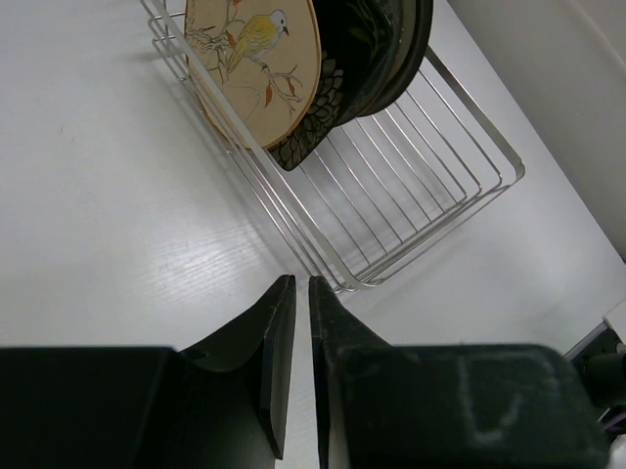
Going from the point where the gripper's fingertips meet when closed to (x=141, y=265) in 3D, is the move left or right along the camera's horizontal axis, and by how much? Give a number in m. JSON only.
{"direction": "left", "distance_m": 0.162}

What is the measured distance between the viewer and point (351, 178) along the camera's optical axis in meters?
0.507

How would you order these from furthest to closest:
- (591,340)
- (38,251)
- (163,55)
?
1. (591,340)
2. (163,55)
3. (38,251)

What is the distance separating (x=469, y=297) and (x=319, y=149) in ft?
0.919

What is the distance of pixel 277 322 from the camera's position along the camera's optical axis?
0.315 ft

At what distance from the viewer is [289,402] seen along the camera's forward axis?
371mm

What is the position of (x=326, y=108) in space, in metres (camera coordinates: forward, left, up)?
(0.377, -0.010, 0.129)

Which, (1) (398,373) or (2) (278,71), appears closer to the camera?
(1) (398,373)

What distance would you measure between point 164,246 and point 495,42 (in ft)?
2.538

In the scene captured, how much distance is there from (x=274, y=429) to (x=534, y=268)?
60.1 centimetres

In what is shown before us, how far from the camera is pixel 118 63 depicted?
442 millimetres

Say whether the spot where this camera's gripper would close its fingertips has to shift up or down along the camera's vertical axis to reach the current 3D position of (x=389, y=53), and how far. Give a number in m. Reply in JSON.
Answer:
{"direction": "up", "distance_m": 0.175}

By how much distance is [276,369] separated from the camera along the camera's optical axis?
0.084 meters

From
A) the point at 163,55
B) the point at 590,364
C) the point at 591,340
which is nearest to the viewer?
the point at 163,55

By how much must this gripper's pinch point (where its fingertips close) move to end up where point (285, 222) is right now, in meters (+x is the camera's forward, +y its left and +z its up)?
(0.291, 0.029, 0.037)

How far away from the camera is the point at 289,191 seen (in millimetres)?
355

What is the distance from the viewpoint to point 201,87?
42.2 centimetres

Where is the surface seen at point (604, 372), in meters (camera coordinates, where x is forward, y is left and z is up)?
(0.492, -0.376, -0.173)

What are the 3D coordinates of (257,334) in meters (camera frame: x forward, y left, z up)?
(0.087, 0.013, -0.021)

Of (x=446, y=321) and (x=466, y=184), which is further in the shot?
(x=466, y=184)

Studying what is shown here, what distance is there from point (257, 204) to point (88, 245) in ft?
0.573

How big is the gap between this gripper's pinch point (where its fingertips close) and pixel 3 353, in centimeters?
11.8

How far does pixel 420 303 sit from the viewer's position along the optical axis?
1.559 ft

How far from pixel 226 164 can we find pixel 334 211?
14.0 cm

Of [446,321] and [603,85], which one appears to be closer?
[446,321]

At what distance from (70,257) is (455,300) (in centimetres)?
43.7

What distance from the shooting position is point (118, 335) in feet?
1.105
